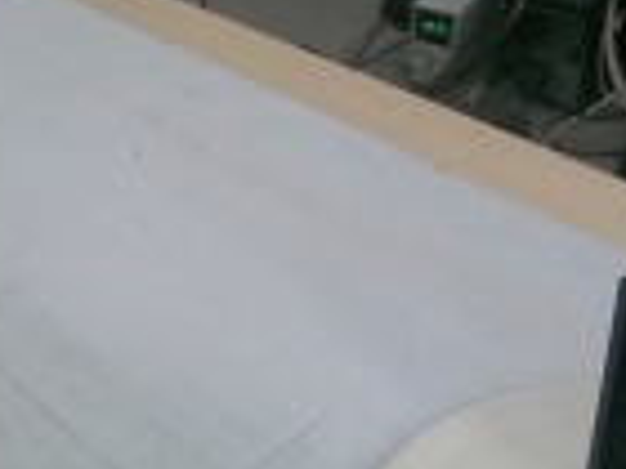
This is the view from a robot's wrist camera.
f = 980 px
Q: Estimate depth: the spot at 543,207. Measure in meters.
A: 0.471 m
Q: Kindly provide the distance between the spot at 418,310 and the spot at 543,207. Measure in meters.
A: 0.097 m
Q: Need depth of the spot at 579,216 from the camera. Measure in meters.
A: 0.466 m
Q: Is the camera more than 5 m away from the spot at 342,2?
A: no
